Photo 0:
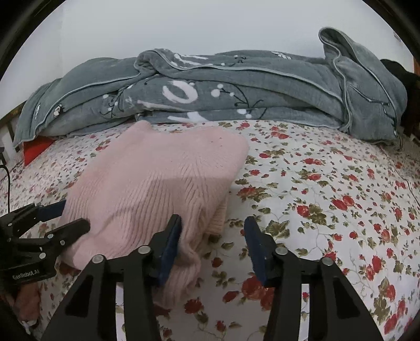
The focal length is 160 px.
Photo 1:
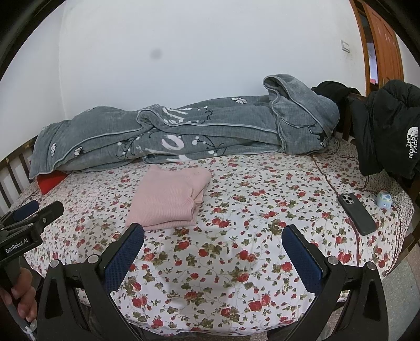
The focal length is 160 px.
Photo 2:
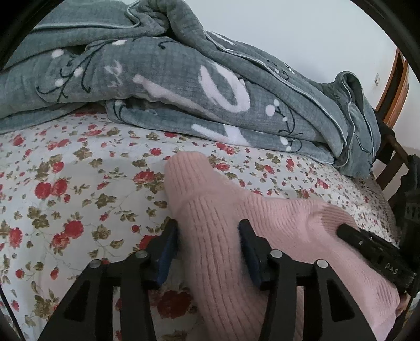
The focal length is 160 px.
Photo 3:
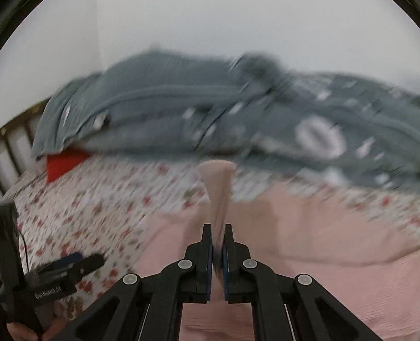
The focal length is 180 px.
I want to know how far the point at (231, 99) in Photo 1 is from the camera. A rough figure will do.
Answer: Close to 0.81 meters.
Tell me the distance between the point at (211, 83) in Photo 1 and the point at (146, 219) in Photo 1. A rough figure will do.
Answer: Just about 0.82 meters.
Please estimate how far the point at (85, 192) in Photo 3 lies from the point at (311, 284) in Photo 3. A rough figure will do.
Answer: About 0.47 meters, straight-line.
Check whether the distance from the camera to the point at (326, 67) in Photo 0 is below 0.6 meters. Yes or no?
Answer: yes
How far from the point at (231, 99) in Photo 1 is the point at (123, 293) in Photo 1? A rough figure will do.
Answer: Roughly 0.93 meters.
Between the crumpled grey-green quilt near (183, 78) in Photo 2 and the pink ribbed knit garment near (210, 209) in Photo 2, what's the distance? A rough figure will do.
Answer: That's roughly 0.17 meters.
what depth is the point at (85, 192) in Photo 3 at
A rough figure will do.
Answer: Roughly 0.36 meters.
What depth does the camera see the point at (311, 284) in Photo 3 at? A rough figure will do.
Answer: Approximately 0.05 meters.
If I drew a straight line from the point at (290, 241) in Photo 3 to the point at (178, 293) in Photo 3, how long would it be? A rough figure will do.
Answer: Close to 0.18 meters.
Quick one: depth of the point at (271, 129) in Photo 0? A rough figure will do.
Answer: Approximately 0.33 meters.
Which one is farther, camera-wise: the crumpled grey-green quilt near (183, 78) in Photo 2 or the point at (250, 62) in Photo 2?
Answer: My answer is the point at (250, 62) in Photo 2.
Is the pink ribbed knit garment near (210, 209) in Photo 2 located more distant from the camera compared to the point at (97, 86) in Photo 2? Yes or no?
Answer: no
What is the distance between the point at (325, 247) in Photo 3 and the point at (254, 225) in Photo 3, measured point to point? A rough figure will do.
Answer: approx 0.10 meters
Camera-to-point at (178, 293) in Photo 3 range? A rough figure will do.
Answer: Depth: 0.06 meters.
